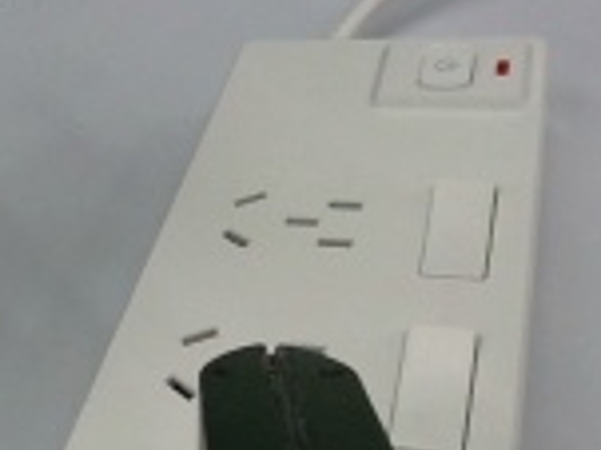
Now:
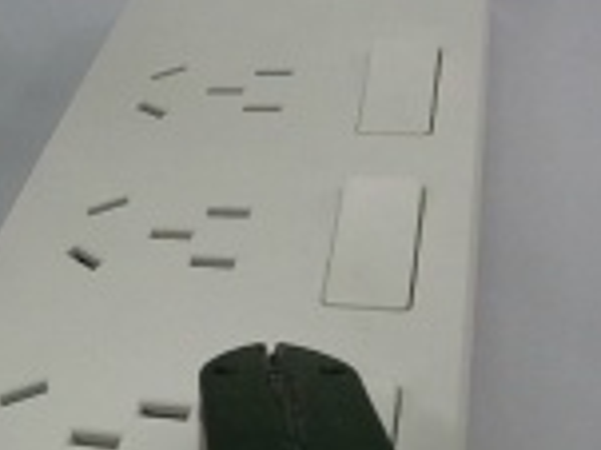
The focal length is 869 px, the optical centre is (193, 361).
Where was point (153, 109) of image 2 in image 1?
[237, 238]
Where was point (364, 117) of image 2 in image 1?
[426, 258]
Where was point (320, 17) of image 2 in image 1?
[387, 148]
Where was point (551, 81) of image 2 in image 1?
[600, 198]
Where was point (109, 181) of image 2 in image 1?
[200, 311]
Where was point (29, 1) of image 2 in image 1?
[116, 91]
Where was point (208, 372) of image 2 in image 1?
on the gripper
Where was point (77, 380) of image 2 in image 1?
out of view
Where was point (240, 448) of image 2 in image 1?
on the gripper
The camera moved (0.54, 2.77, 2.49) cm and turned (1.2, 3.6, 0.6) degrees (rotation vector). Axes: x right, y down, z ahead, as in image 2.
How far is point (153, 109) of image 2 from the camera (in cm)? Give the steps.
In image 1: (237, 238)
Lens distortion: small
Corrected for the turn = (237, 238) rotated by (-1.2, -3.6, -0.6) degrees = (181, 256)
Shift in y = 256 - 109 = 147 px
Pixels from centre = 256 - 361 = -105 px
Depth = (focal length * move down - pixels from centre * move ahead) / shift = (869 * 2.77 - (-105) * 2.49) / 147 = (2407.13 - (-261.45)) / 147 = 2668.58 / 147 = 18.2 cm
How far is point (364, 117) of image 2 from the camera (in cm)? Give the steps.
In image 1: (426, 258)
Lens distortion: small
Corrected for the turn = (426, 258) rotated by (-1.2, -3.6, -0.6) degrees = (367, 276)
Shift in y = 276 - 117 = 159 px
Pixels from centre = 276 - 361 = -85 px
Depth = (focal length * move down - pixels from centre * move ahead) / shift = (869 * 2.77 - (-85) * 2.49) / 159 = (2407.13 - (-211.65)) / 159 = 2618.78 / 159 = 16.5 cm
